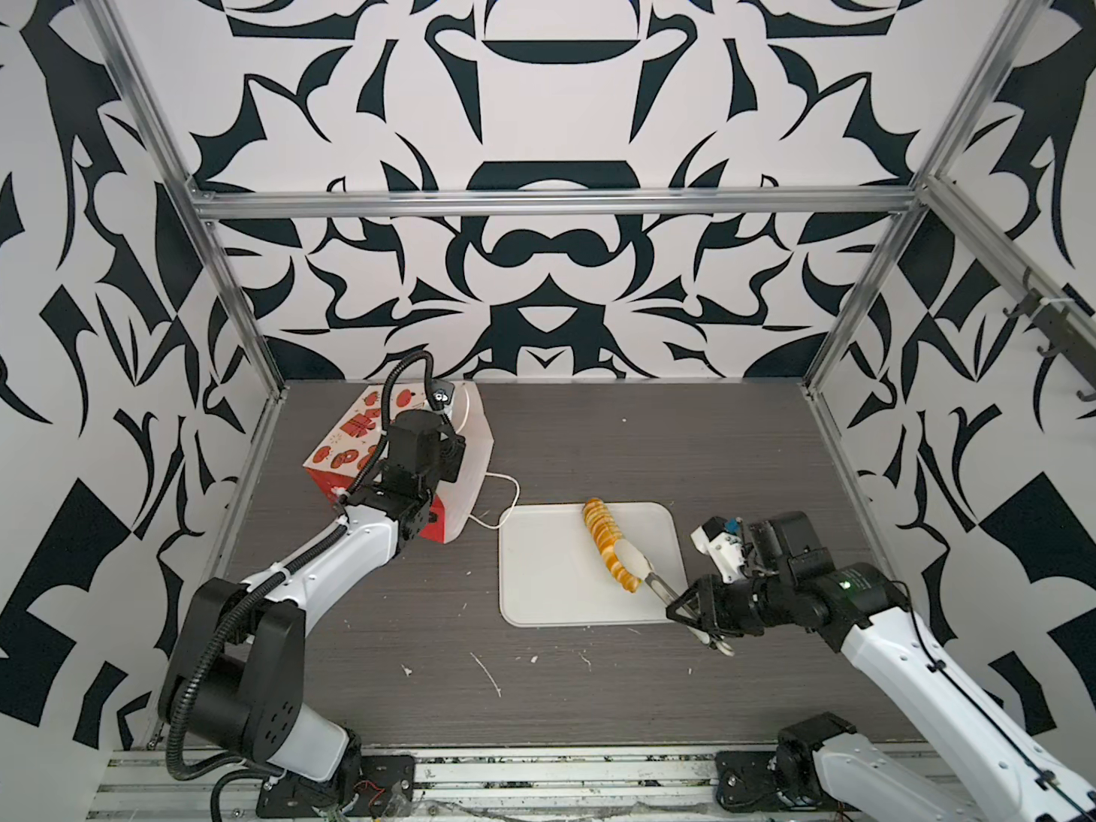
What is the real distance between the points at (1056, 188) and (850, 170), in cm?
28.2
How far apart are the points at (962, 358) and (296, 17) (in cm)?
107.9
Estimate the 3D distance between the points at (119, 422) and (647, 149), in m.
0.891
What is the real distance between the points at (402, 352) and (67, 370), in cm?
58.5
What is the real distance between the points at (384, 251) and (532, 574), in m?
0.632
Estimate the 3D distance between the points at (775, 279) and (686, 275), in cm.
17.2
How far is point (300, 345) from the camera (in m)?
1.214
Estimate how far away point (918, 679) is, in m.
0.482
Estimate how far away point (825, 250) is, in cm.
103.6
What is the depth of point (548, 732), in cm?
79.6
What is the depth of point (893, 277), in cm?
103.0
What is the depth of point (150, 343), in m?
0.871
